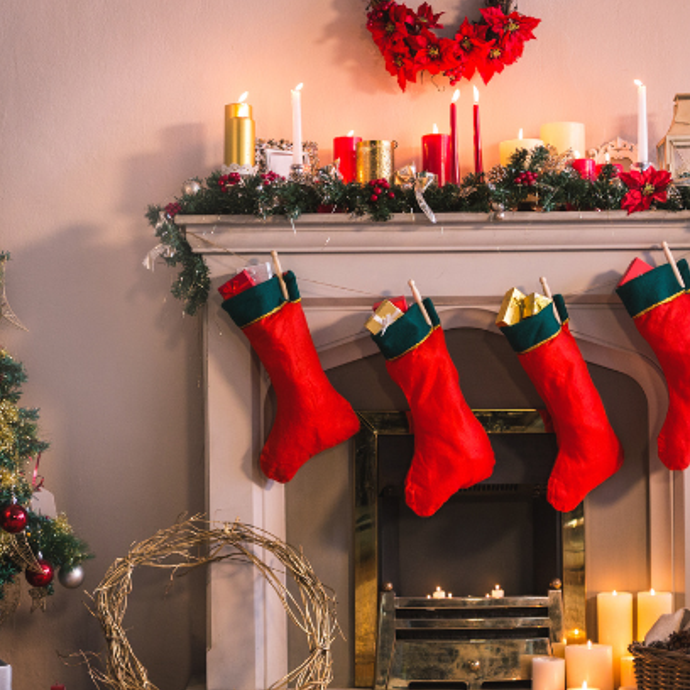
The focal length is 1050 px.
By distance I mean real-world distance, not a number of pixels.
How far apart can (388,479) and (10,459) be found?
42.8 inches

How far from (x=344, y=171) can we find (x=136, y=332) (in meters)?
0.82

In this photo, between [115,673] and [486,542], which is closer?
[115,673]

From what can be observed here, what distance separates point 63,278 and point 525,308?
1432 mm

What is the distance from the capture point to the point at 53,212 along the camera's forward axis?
3.29m

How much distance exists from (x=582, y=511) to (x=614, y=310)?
1.97 ft

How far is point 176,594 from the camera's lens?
3.21 metres

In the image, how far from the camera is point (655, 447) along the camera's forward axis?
311cm

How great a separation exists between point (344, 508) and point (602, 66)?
160cm

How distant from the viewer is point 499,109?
333 centimetres

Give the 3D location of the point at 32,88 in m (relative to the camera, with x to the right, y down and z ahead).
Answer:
(-0.99, -0.81, 3.31)

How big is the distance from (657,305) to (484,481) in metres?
0.70

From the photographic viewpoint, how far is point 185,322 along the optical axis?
10.7ft

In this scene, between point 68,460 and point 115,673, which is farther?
point 68,460

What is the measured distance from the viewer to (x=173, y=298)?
10.7 ft

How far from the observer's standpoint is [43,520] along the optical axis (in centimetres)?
289

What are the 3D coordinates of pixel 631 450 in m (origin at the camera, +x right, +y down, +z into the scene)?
(0.86, 0.32, 3.15)

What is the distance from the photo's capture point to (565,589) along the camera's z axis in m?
3.08

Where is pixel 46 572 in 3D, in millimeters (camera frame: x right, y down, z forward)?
(-821, 625, 2827)

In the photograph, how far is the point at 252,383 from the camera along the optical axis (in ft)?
9.86
